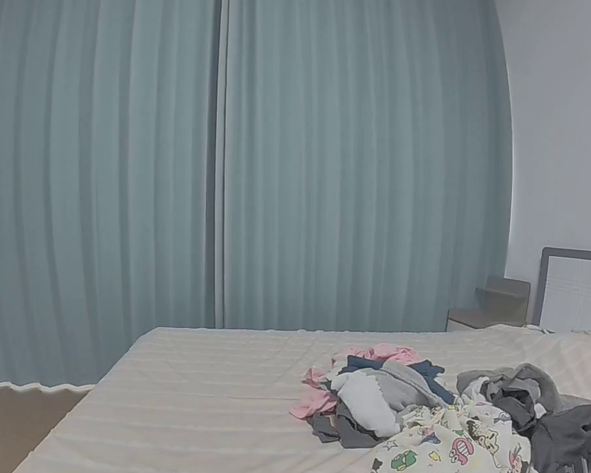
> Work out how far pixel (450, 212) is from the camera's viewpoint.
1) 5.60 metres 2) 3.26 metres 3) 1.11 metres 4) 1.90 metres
4)
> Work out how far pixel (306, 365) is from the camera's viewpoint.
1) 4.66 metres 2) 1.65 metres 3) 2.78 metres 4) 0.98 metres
4)
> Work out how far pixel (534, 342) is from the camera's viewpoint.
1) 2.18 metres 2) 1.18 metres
2)
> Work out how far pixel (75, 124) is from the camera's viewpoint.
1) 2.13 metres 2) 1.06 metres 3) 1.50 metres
3)
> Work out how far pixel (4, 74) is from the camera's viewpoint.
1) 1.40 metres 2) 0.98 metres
1)
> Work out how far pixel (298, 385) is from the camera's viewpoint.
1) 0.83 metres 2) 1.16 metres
1)
